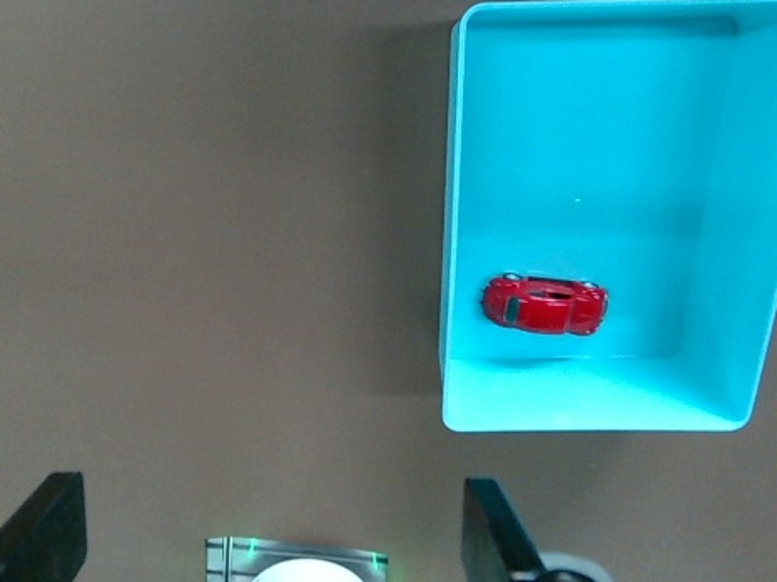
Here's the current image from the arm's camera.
Q: How far left or right of the fingertips is the toy?
A. 20.3 centimetres to the right
B. 20.3 centimetres to the left
A: A.
